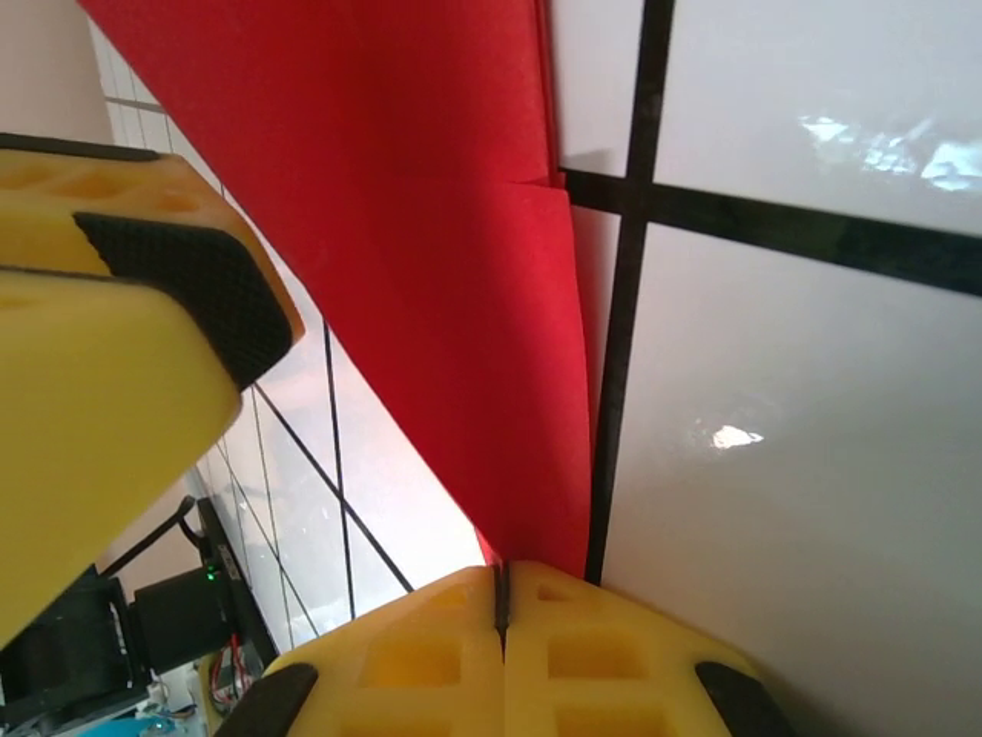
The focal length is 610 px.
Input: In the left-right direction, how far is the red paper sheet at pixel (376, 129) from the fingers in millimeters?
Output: 16 mm to the left
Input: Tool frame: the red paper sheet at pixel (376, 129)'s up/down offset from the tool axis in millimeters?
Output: 66 mm up
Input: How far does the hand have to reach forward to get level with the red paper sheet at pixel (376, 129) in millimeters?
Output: 13 mm
